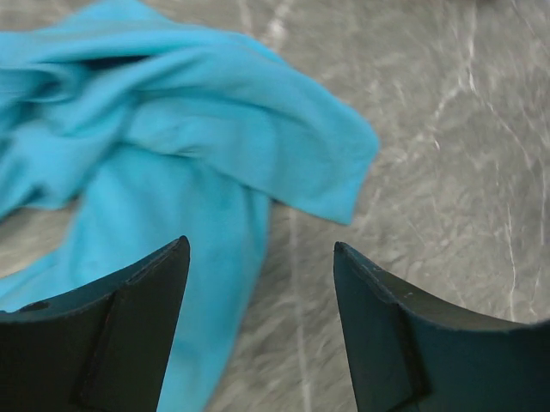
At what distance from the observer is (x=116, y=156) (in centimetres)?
21.5

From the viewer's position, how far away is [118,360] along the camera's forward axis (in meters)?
0.084

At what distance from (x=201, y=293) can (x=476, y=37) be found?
392 mm

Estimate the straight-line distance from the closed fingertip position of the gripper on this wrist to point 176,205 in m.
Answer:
0.098

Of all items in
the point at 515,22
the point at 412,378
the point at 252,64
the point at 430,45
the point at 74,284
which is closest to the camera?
the point at 412,378

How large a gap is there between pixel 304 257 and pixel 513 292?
8.64 inches

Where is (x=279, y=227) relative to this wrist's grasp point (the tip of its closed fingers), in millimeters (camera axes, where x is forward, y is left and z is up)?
(118, -11, 2)

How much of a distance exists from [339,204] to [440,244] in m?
0.110

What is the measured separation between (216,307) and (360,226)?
0.138m

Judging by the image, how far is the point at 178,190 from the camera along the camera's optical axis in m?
0.227

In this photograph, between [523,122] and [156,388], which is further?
[523,122]

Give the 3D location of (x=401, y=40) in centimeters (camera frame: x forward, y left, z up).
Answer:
(33.5, -12.8, 16.8)

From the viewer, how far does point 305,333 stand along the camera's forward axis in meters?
0.259

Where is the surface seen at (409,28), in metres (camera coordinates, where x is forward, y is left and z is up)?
(0.340, -0.139, 0.184)

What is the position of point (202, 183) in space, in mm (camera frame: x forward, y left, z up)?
(231, 49, 17)

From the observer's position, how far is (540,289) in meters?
0.333

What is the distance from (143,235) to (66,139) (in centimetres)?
7.1

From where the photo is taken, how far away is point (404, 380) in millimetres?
69

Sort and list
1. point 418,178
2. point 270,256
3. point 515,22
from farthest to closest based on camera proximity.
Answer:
point 515,22
point 418,178
point 270,256

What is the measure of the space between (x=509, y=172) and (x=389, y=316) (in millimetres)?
352

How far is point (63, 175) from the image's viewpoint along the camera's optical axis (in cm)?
19.4

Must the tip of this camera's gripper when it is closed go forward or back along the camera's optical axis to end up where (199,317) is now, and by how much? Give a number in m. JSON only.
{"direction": "forward", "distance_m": 0.079}

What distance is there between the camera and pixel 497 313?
0.313 meters

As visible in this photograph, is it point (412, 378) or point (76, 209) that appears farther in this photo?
point (76, 209)

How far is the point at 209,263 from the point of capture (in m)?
0.231

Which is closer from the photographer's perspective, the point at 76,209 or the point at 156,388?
the point at 156,388

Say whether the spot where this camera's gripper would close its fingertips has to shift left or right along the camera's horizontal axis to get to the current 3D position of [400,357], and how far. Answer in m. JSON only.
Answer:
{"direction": "right", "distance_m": 0.033}
